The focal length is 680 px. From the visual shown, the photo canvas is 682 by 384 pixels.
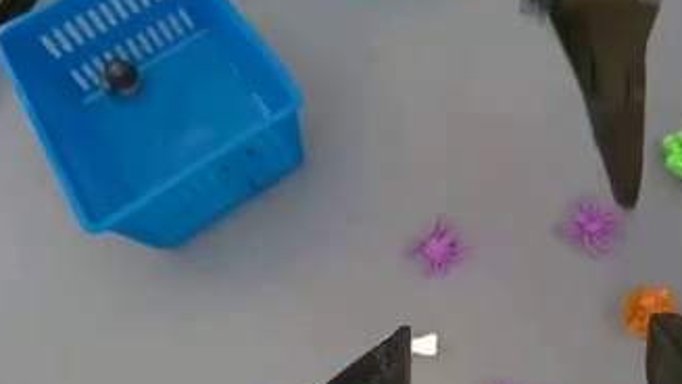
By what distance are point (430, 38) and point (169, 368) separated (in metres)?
0.23

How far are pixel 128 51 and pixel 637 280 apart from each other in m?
0.32

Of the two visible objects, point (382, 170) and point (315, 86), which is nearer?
point (382, 170)

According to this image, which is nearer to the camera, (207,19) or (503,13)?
(503,13)

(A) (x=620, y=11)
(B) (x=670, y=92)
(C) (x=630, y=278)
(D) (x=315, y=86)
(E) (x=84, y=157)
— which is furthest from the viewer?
(D) (x=315, y=86)

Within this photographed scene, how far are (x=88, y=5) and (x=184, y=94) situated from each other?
6.7cm

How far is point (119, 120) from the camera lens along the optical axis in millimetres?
418

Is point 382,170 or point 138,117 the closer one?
point 382,170

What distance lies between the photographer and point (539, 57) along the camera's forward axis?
36.9 cm

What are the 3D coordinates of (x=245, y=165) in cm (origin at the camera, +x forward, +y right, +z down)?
(33.9, -4.4, -1.2)

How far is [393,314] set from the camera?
31.8 centimetres

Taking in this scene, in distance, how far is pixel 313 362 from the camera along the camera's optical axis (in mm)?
316

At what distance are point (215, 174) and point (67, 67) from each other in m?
0.14

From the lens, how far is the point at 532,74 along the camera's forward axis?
36.5cm

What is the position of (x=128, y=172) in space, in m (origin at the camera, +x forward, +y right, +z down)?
(0.398, -0.115, -0.010)

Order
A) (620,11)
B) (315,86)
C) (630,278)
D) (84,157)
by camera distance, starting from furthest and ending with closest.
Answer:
1. (315,86)
2. (84,157)
3. (630,278)
4. (620,11)

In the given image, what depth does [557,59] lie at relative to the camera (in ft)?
1.20

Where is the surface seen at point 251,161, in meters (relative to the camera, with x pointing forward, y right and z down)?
(0.339, -0.042, -0.014)

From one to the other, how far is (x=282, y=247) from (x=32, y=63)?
0.17 meters

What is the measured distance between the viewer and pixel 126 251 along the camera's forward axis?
374 millimetres

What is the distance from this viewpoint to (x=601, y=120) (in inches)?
8.31

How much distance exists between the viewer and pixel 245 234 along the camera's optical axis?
0.36m

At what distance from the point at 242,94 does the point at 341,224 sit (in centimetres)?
10.8
